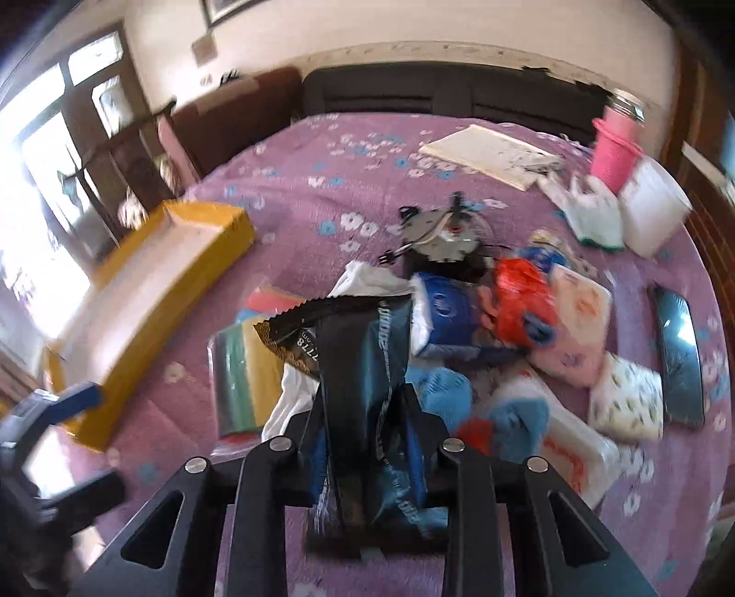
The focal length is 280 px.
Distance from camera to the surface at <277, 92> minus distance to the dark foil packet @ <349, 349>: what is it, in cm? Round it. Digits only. 112
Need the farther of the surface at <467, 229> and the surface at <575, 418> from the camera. surface at <467, 229>
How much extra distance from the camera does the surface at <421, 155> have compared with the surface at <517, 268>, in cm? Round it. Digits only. 22
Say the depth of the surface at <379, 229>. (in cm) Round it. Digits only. 28
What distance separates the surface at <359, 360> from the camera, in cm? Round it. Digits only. 10
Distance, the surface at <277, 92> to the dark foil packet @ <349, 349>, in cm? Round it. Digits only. 183
